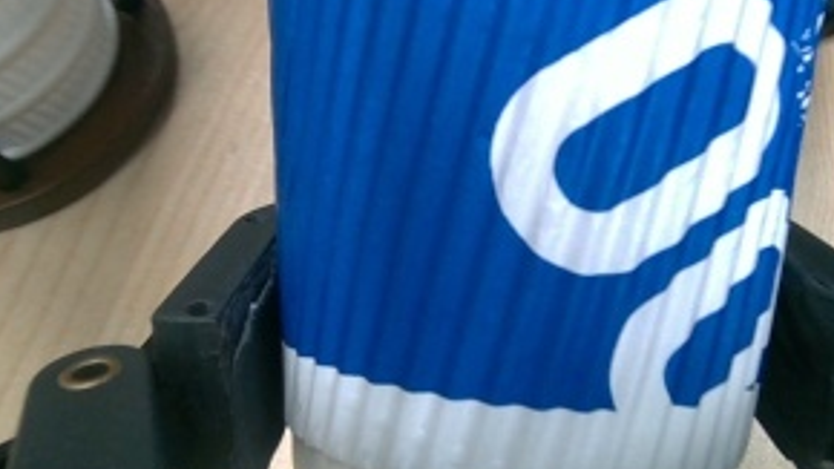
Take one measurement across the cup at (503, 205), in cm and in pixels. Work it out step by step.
True span ≈ 5.0 cm
Opposite edges: (280, 205), (786, 205)
Span in pixels = 786 - 280 = 506 px
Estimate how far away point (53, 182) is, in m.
0.165
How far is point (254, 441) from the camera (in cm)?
7.1
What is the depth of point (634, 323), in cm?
5.5
